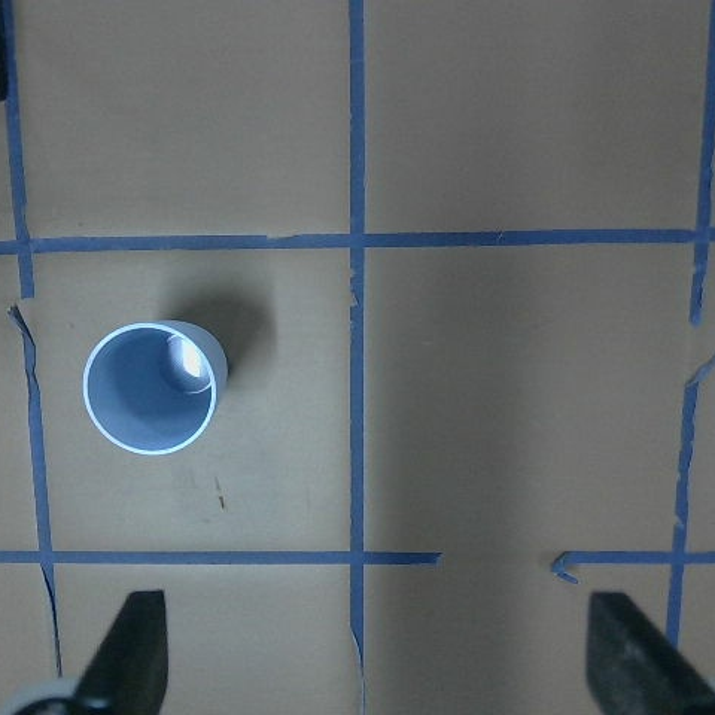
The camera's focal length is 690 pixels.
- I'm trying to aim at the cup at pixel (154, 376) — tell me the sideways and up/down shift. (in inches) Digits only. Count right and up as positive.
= -5.2, +0.3
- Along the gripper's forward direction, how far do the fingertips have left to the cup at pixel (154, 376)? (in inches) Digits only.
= 13.3
